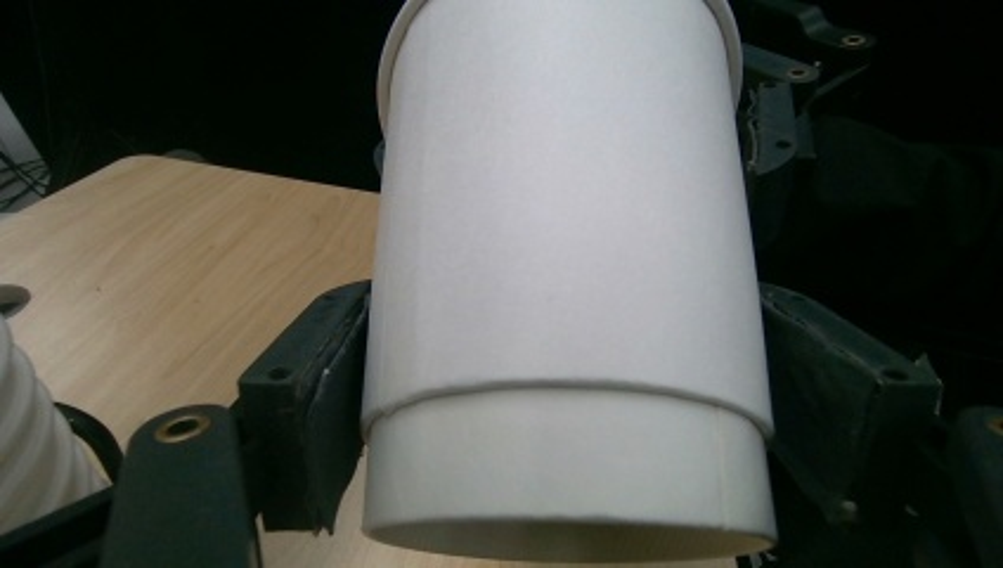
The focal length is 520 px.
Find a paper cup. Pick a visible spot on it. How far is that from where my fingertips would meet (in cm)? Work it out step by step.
Where the fingertips would meet: pixel (545, 318), depth ≈ 11.4 cm
Paper cup: pixel (566, 405), depth ≈ 5.8 cm
Forward = object depth − fingertip depth = 5.8 − 11.4 = -5.6 cm
Right of the fingertips ≈ -0.2 cm
Down from the fingertips ≈ 0.6 cm
Distance = √(forward² + right² + down²) = √((-5.6)² + (-0.2)² + 0.6²) = 5.6 cm
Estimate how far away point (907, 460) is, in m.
0.065
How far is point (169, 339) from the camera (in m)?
0.355
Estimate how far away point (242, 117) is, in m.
1.170
